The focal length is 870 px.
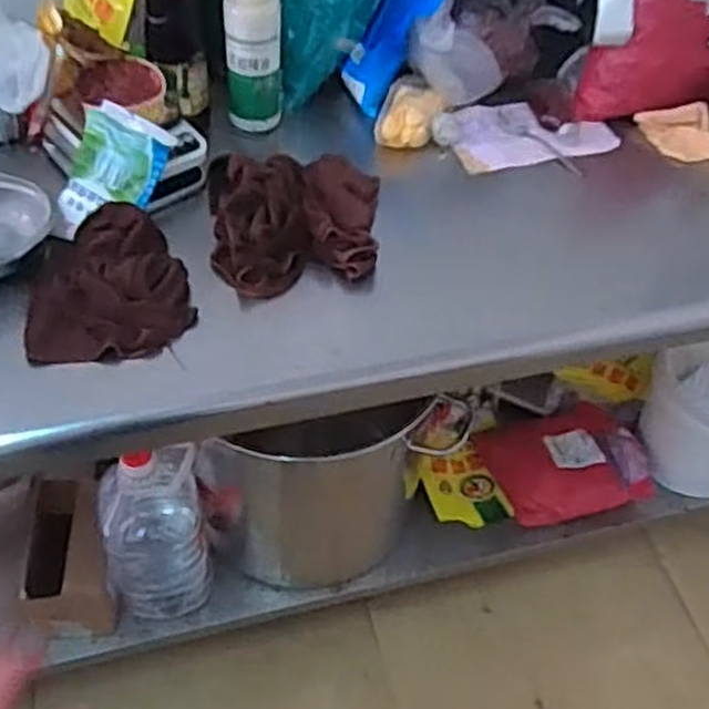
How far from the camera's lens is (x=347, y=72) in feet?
3.92

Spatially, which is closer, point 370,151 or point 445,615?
point 370,151

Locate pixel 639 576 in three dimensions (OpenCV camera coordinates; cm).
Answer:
(53.9, 42.1, 163.3)

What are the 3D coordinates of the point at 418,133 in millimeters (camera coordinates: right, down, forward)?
(83, -286, 1142)

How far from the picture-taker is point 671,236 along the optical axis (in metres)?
1.20

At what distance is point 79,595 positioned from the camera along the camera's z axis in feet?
4.03

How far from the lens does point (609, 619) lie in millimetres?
1551

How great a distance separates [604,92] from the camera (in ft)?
3.97

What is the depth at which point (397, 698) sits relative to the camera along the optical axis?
1435mm

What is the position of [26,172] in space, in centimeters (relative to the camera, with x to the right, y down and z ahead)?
(-41.0, -22.6, 109.2)

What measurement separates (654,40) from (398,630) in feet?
3.34

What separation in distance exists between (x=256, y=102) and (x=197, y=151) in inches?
4.96

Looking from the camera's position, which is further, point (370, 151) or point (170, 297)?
point (370, 151)

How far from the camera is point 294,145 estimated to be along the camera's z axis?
3.971ft

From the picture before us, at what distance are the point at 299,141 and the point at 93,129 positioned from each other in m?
0.32

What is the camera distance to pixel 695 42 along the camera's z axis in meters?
1.14

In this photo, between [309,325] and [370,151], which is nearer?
[309,325]

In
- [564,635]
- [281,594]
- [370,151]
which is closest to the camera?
[370,151]

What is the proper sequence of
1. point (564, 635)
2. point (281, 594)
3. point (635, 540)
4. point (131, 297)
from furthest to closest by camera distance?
point (635, 540) > point (564, 635) > point (281, 594) > point (131, 297)

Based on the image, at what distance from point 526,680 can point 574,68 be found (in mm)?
985

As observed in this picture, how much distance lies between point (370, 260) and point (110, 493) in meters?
0.49

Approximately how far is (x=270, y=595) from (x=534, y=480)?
489mm

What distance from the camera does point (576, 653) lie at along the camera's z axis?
59.50 inches
